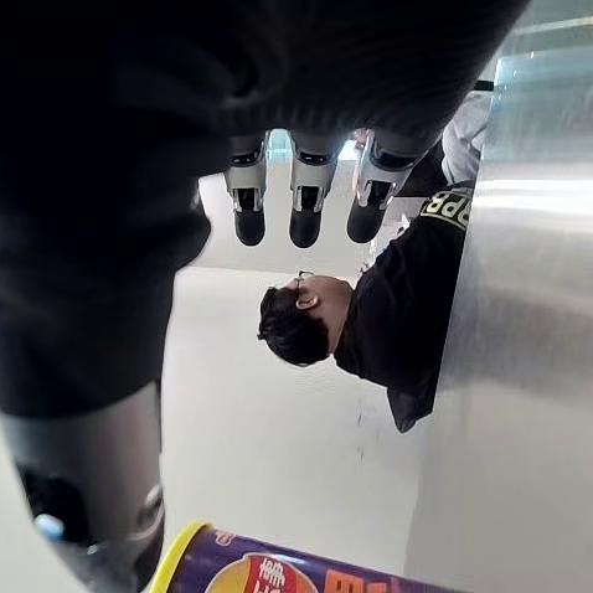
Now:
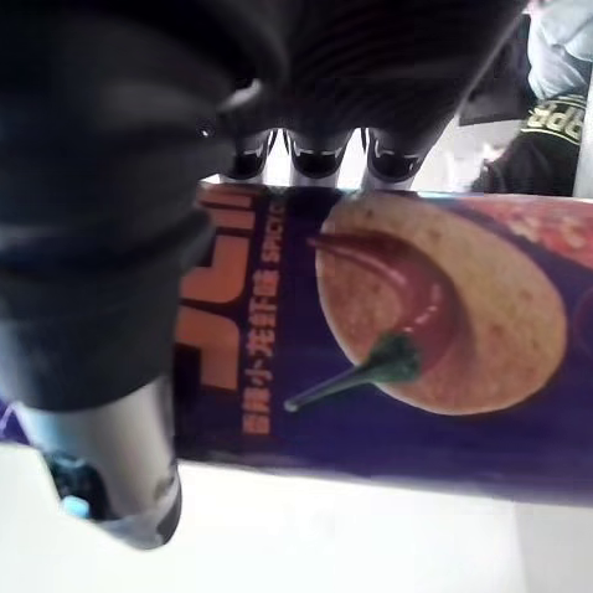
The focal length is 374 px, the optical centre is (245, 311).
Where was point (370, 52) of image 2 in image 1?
on the gripper
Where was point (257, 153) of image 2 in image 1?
on the gripper
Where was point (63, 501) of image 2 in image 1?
on the gripper
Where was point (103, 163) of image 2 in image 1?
on the gripper
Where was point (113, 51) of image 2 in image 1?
on the gripper
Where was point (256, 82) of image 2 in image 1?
on the gripper
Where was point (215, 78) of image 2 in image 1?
on the gripper
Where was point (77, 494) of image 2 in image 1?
on the gripper
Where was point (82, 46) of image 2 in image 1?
on the gripper
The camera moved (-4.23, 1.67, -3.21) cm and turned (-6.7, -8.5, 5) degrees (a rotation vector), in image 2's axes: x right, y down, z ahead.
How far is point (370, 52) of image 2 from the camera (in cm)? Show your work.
In image 1: it moves with the camera, so can't triangulate
Depth by eye: about 5.7 cm
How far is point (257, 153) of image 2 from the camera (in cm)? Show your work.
In image 1: it moves with the camera, so can't triangulate
Depth by eye: about 11.0 cm
